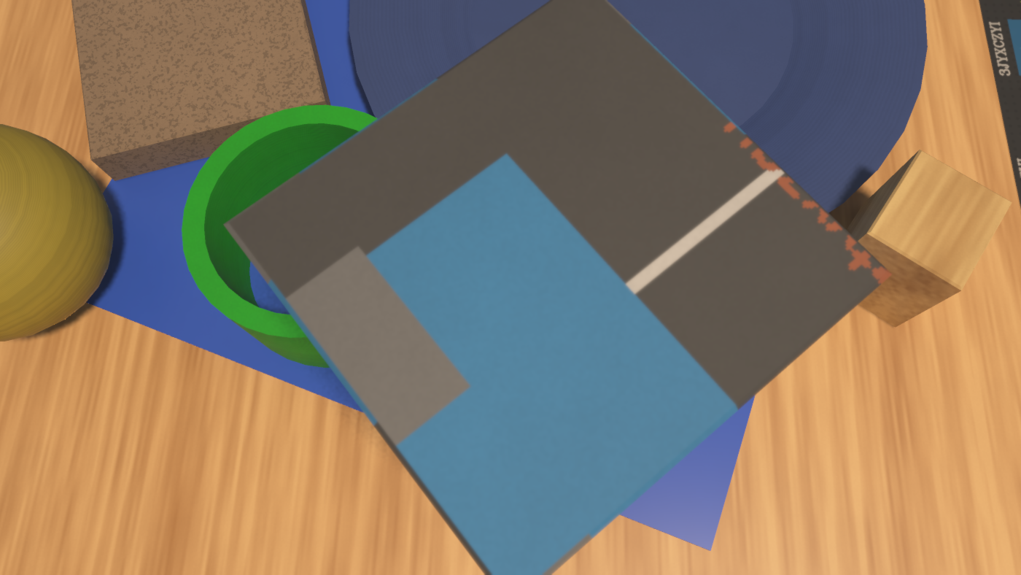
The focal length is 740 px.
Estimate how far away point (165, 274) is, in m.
0.314
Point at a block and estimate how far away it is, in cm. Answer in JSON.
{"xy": [925, 235], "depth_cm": 26.5}
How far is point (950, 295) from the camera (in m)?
0.265
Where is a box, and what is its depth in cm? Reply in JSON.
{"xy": [552, 278], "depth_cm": 10.5}
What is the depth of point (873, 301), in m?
0.300
